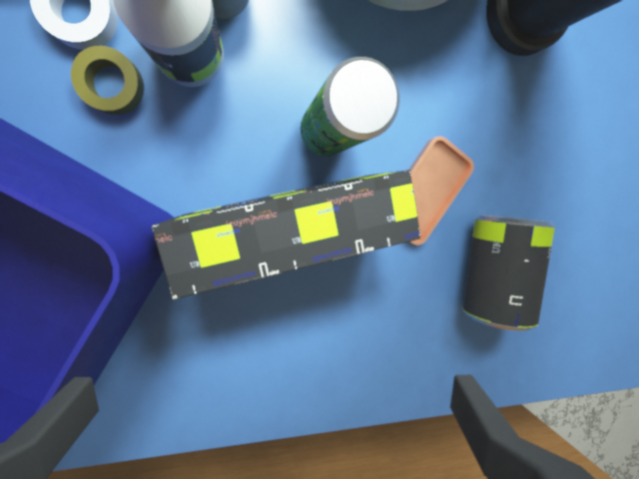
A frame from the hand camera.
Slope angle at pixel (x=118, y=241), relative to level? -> approx. 90 deg
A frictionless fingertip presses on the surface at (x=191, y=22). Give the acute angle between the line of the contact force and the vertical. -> approx. 56 deg
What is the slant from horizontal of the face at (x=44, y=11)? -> approx. 1 deg
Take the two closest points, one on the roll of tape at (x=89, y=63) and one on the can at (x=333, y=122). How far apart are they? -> approx. 147 mm
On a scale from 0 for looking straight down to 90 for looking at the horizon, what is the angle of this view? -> approx. 13 deg
